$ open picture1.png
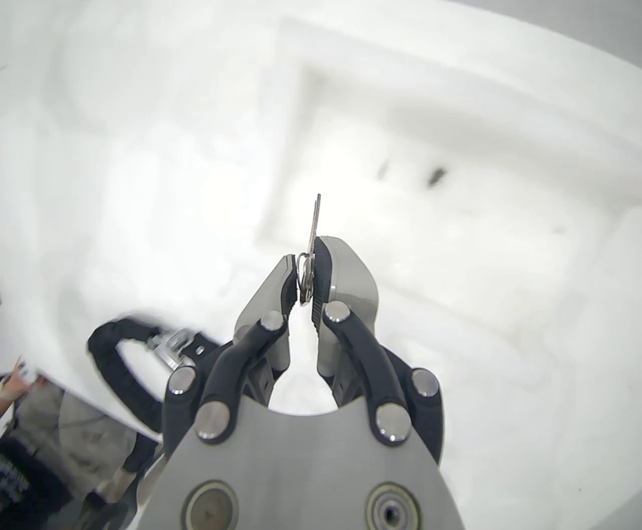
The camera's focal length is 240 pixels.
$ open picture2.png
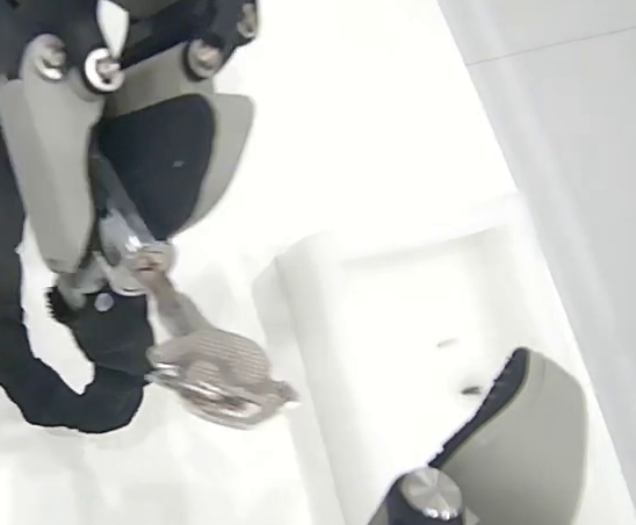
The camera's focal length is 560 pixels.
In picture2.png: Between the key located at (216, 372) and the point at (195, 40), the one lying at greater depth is the point at (195, 40).
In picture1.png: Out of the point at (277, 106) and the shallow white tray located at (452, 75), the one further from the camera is the point at (277, 106).
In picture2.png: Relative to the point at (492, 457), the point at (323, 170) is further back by 33.5 cm.
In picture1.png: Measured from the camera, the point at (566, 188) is 14.4 cm away.
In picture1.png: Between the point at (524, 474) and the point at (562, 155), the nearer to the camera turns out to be the point at (562, 155).
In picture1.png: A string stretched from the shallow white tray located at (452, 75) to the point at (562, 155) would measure 9.2 cm.
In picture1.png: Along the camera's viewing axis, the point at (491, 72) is 14.0 cm out.
